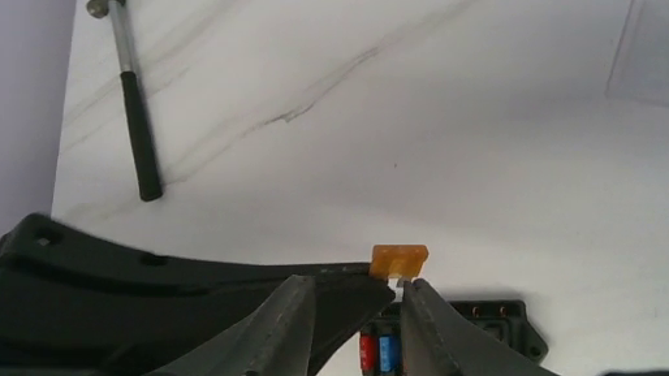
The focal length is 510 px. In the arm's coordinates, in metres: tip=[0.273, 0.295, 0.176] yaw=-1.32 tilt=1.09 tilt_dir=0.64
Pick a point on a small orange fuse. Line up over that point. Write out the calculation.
Small orange fuse: at (393, 262)
Spot straight below the gripper: (530, 278)
Error right in the picture ≈ -0.005 m
Error up in the picture ≈ 0.008 m
Picture right, in the arm's axes = (cos(yaw), sin(yaw)) = (cos(-1.32), sin(-1.32)) = (0.248, -0.969)
Picture up, in the arm's axes = (-sin(yaw), cos(yaw)) = (0.969, 0.248)
Move = error right × picture right + error up × picture up = -0.005 × (0.248, -0.969) + 0.008 × (0.969, 0.248) = (0.007, 0.007) m
New position = tip + move = (0.273, 0.295) + (0.007, 0.007) = (0.280, 0.302) m
Length of the move = √(0.007² + 0.007²) = 0.010 m
Already lined up (within 0.02 m)? 0.010 < 0.02, so yes
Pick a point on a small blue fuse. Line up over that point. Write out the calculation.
Small blue fuse: at (391, 346)
Spot straight below the gripper: (530, 278)
Error right in the picture ≈ -0.068 m
Error up in the picture ≈ -0.038 m
Picture right, in the arm's axes = (cos(yaw), sin(yaw)) = (cos(-1.32), sin(-1.32)) = (0.248, -0.969)
Picture up, in the arm's axes = (-sin(yaw), cos(yaw)) = (0.969, 0.248)
Move = error right × picture right + error up × picture up = -0.068 × (0.248, -0.969) + (-0.038) × (0.969, 0.248) = (-0.054, 0.056) m
New position = tip + move = (0.273, 0.295) + (-0.054, 0.056) = (0.219, 0.351) m
Length of the move = √((-0.054)² + 0.056²) = 0.078 m
Already lined up (within 0.02 m)? 0.078 ≥ 0.02, so no
